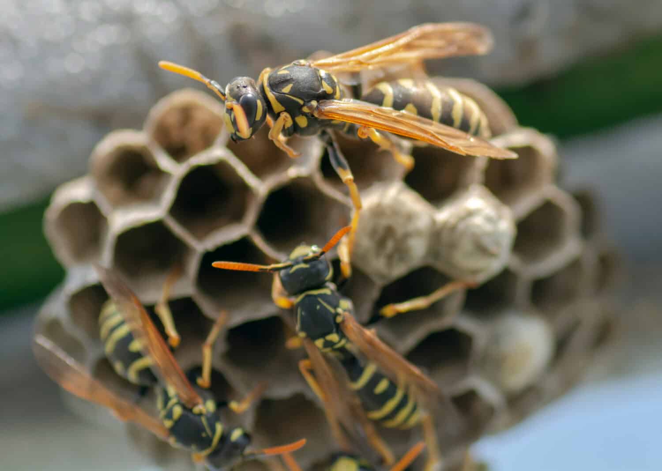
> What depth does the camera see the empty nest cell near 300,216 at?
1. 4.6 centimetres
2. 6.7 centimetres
2
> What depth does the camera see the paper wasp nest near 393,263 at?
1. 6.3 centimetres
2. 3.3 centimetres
1
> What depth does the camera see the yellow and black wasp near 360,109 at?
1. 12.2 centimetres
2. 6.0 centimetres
2
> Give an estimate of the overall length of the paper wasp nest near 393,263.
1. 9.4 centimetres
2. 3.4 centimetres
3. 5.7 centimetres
2
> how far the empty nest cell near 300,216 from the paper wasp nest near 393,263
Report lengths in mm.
7 millimetres.
